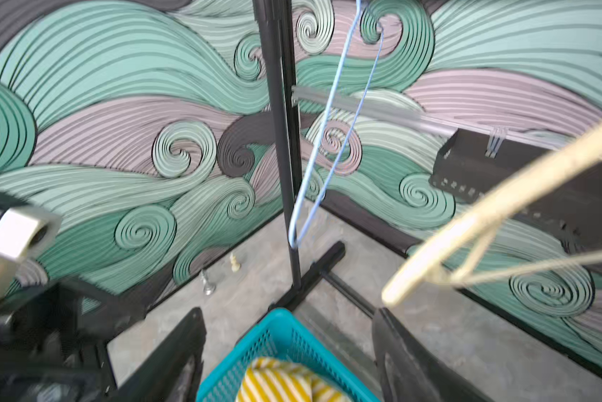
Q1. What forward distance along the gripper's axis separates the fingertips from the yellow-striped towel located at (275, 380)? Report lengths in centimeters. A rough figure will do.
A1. 15 cm

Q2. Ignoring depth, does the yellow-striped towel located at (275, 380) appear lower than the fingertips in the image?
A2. Yes

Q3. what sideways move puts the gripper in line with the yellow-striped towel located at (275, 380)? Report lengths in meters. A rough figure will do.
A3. Left by 0.02 m

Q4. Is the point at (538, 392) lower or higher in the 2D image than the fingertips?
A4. Lower

